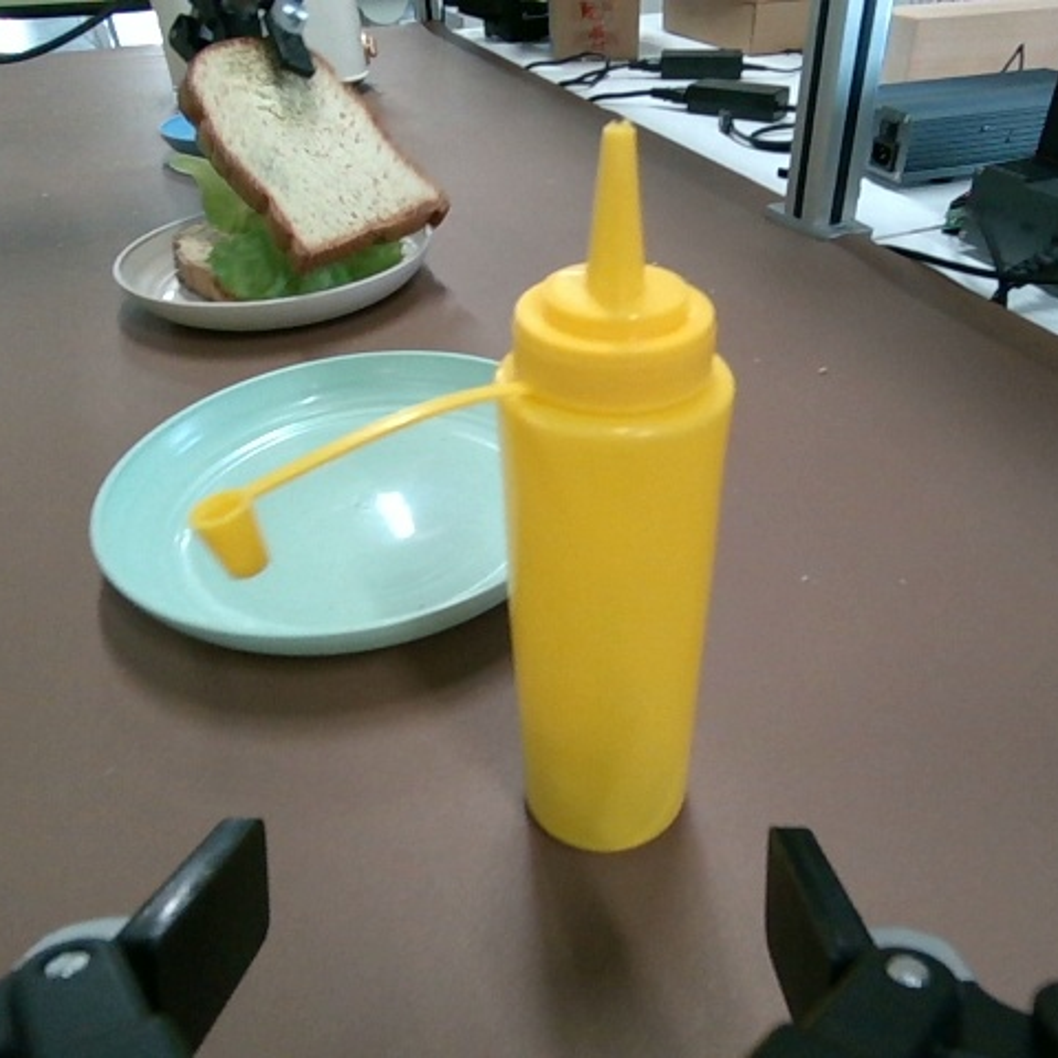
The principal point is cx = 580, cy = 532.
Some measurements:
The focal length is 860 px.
Tell me the x, y and z of the green lettuce leaf as seen from the camera, in centimetres, with x right, y up, z backward. (-19.5, 16.6, -50.6)
Give the 3D coordinates of the yellow squeeze bottle relative to the camera origin, in centimetres, with the axis convention x right, y up, z backward. (0.8, -0.8, -16.6)
in camera coordinates (x right, y up, z backward), what is the position of the top bread slice? use centimetres. (-15.8, 22.8, -49.6)
